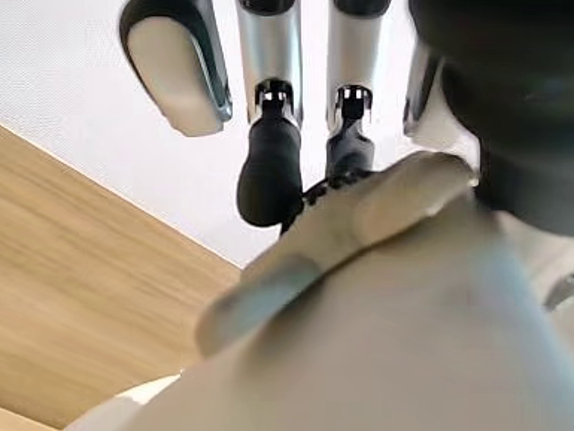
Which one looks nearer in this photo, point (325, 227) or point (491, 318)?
point (491, 318)

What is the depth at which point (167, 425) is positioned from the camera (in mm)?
71

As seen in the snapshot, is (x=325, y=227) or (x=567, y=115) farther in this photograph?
(x=325, y=227)

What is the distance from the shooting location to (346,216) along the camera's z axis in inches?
3.37

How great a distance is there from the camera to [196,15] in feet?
0.286

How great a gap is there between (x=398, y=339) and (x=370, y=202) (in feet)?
0.087

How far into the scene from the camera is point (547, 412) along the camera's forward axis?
0.180ft

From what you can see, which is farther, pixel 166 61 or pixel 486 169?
pixel 166 61

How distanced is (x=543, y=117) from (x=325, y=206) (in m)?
0.043

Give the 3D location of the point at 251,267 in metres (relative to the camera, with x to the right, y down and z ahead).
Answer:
(-0.007, 0.010, 0.092)

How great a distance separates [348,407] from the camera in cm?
6.4

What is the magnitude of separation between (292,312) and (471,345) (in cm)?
2.7

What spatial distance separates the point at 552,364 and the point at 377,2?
0.300 ft

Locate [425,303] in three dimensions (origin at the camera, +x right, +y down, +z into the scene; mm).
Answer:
(21, 13, 68)

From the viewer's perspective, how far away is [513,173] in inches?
2.38

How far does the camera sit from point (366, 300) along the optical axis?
0.074 metres

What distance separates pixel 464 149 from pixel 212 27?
6.5cm

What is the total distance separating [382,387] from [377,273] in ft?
0.065

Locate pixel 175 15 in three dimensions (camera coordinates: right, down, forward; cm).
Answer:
(-2.1, -3.8, 8.4)

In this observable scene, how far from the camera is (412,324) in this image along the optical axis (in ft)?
0.220

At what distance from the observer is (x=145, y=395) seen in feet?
0.326
